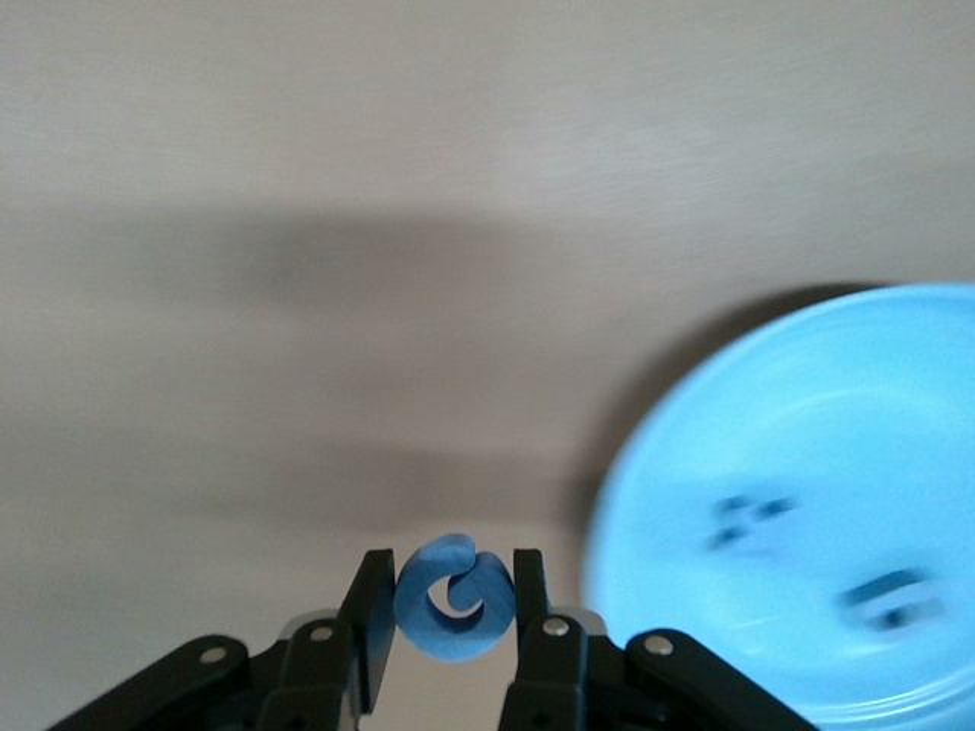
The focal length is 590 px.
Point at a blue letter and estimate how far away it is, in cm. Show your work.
Position in the image: (451, 597)
Endpoints: (411, 642), (497, 556)
Size in the image = √((497 - 411)² + (642 - 556)²) = 122 px
Real size ≈ 2.9 cm
Depth = focal length · real size / size in the image = 590 · 2.9 / 122 = 14.0 cm
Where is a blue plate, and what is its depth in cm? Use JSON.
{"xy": [792, 503], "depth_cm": 21.8}
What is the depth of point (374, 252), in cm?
20.5
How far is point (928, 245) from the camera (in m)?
0.20
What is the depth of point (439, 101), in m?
0.19
